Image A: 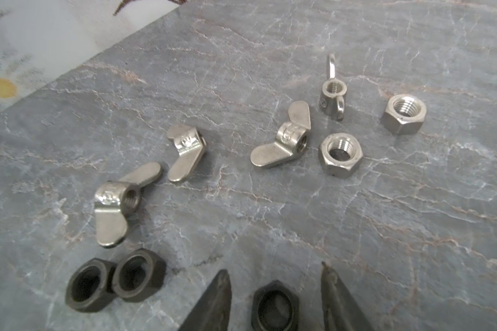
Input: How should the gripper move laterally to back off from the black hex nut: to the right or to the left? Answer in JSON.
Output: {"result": "right"}
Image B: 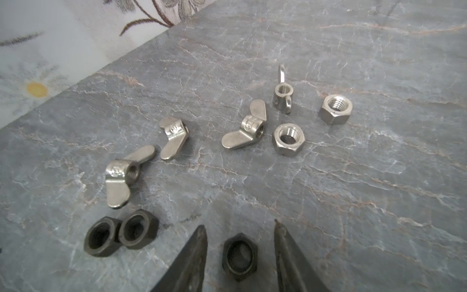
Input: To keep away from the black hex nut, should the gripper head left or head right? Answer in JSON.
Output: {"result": "right"}
